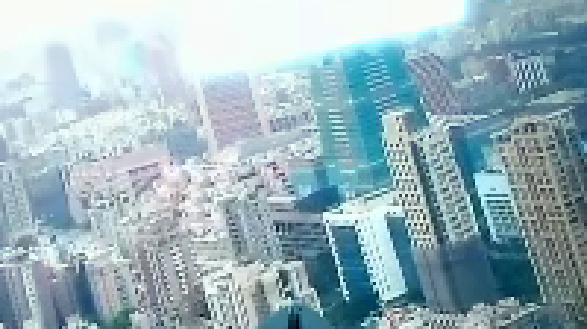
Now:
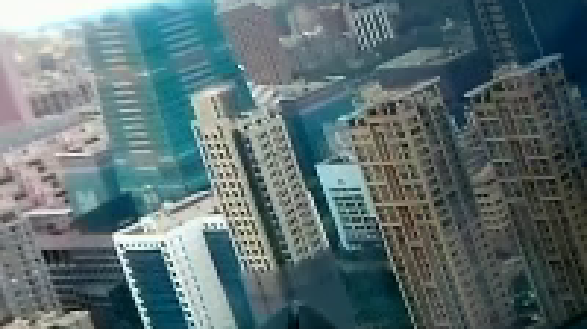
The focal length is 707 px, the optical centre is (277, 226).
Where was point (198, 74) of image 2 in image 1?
[388, 104]
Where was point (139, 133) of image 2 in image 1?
[344, 145]
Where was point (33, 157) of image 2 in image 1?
[270, 160]
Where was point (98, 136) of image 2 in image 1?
[315, 147]
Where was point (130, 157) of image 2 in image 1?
[337, 163]
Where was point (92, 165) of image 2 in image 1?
[310, 167]
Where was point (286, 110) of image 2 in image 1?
[454, 134]
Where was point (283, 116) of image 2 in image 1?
[451, 136]
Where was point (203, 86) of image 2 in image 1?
[391, 111]
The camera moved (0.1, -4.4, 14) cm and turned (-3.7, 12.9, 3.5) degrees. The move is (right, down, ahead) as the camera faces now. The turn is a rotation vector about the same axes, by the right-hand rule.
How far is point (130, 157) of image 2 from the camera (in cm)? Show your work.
Same point in image 1: (337, 163)
Lens distortion: small
Without the rotation = (337, 163) rotated by (3.7, -12.9, -3.5) degrees = (171, 117)
Disparity in x = 171 - 130 = 41 px
Pixels from centre = 171 - 277 = -106 px
Depth = (focal length * move right - pixels from centre * move ahead) / disparity = (707 * 0.1 - (-106) * 14) / 41 = (70.7 - (-1484)) / 41 = 1554.7 / 41 = 37.9 cm
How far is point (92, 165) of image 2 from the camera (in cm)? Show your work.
Same point in image 1: (310, 167)
Lens distortion: small
Without the rotation = (310, 167) rotated by (3.7, -12.9, -3.5) degrees = (144, 122)
Disparity in x = 144 - 92 = 52 px
Pixels from centre = 144 - 277 = -133 px
Depth = (focal length * move right - pixels from centre * move ahead) / disparity = (707 * 0.1 - (-133) * 14) / 52 = (70.7 - (-1862)) / 52 = 1932.7 / 52 = 37.2 cm
